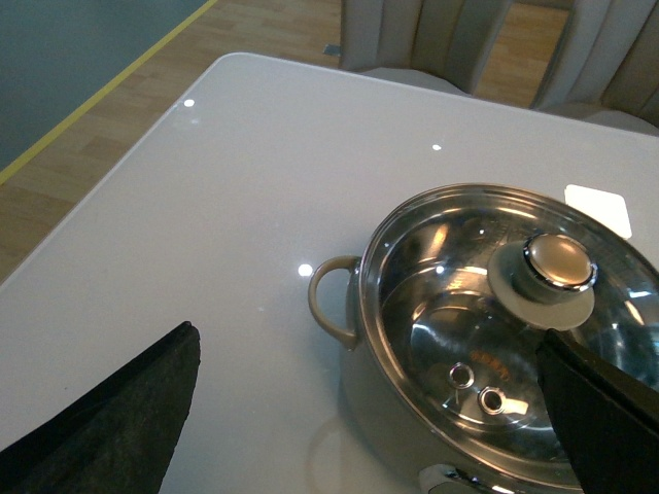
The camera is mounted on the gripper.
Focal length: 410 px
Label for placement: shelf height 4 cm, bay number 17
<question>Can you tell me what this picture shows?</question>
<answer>A shiny metal pot with a lid and a side handle sits on a white table between two dark gripper fingers, with padded chairs and a wooden floor behind.</answer>
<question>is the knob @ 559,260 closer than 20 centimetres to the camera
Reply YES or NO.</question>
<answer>NO</answer>
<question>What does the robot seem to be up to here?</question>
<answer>It seems to be reaching toward the pot, perhaps to lift its lid.</answer>
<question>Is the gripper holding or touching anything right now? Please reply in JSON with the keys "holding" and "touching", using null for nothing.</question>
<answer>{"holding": null, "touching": null}</answer>
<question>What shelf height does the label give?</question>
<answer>The label gives a shelf height of 4 cm.</answer>
